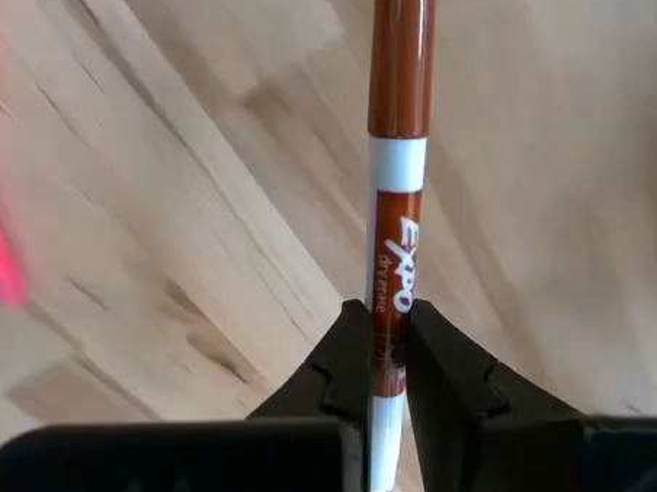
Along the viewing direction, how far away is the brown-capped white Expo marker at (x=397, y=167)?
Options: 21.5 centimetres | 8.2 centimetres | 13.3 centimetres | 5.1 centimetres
8.2 centimetres
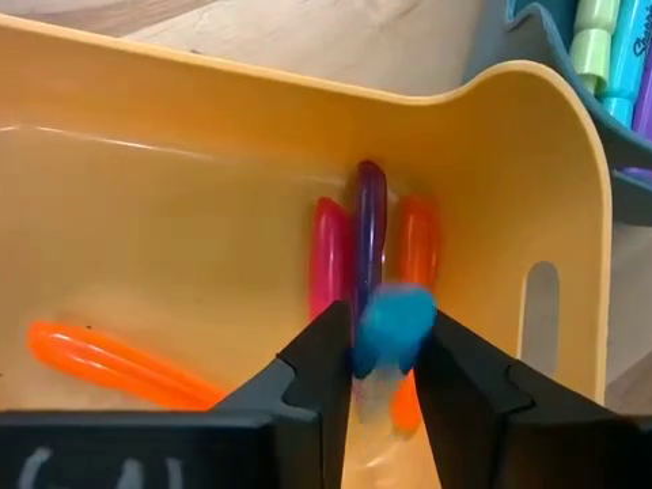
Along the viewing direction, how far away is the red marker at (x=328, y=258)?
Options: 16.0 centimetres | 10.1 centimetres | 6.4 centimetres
16.0 centimetres
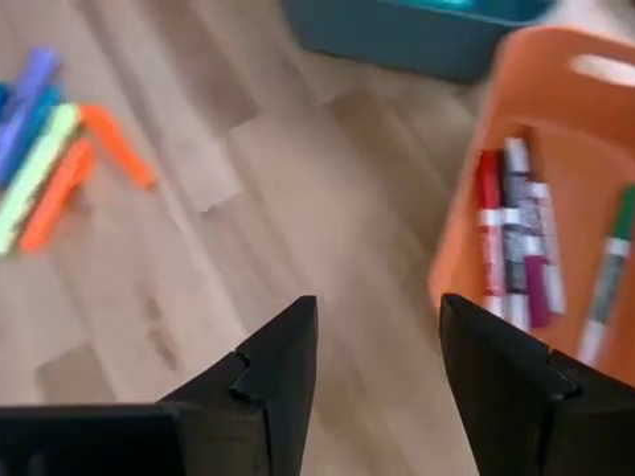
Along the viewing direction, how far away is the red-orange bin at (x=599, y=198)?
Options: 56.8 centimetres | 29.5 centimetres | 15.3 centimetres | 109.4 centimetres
29.5 centimetres
